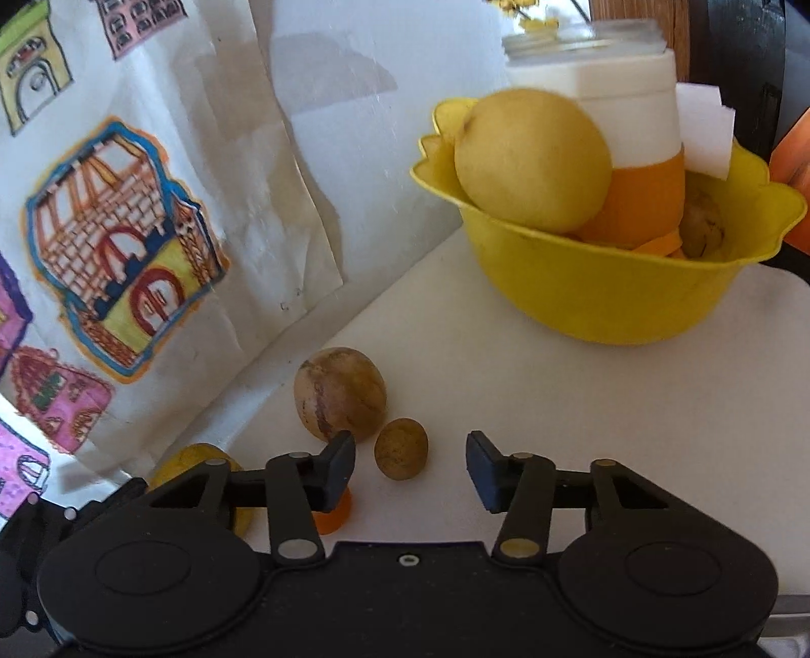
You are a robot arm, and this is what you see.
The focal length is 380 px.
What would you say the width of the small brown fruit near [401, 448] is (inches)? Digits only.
1.0
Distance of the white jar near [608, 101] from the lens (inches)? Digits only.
4.3
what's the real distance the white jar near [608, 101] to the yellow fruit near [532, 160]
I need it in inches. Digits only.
2.1
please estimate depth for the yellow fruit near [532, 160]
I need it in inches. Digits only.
4.1
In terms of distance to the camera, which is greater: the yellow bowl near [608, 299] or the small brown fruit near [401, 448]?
small brown fruit
